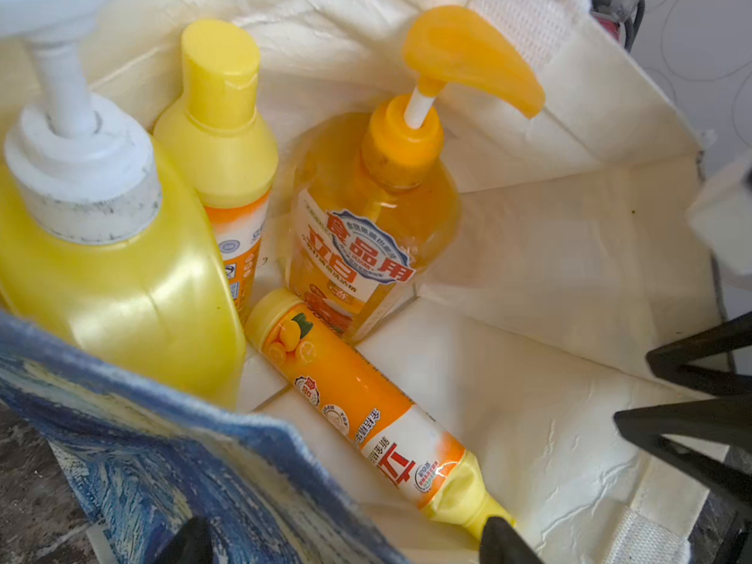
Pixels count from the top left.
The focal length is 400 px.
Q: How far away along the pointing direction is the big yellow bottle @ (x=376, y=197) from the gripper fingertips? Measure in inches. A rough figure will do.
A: 6 in
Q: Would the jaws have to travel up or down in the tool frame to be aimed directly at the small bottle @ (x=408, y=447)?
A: down
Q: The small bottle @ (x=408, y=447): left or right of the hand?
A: right
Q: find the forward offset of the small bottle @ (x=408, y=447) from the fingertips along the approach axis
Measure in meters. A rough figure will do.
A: 0.15 m
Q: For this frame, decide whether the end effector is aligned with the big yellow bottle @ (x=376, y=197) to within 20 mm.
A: no
